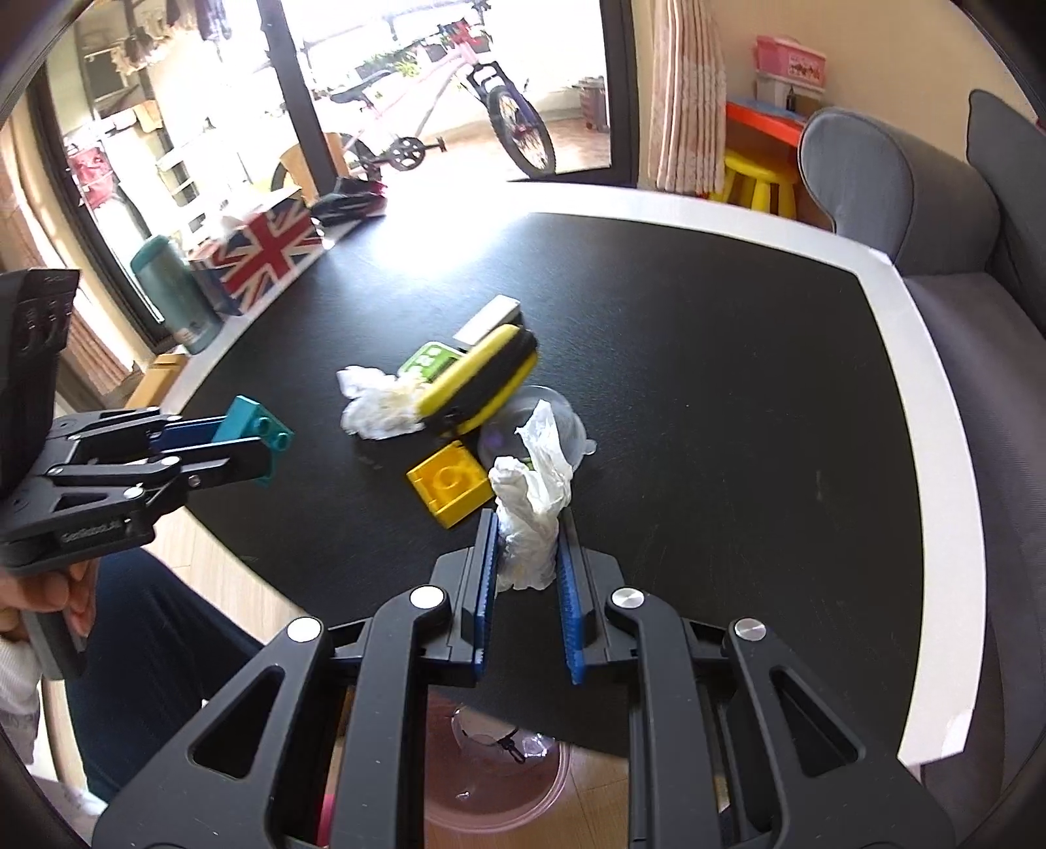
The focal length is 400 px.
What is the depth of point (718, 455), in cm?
21.2
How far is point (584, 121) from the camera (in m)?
2.139
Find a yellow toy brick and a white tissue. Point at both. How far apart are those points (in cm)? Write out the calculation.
Yellow toy brick: pixel (452, 484), depth ~ 20.6 cm
White tissue: pixel (531, 499), depth ~ 10.3 cm
Difference in the image plane ~ 4.1 cm
Depth difference = 20.6 - 10.3 = 10.3 cm
Distance = sqrt(difference in the image plane**2 + depth difference**2) = sqrt(4.1**2 + 10.3**2) = 11.1 cm
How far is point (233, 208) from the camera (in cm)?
36.8
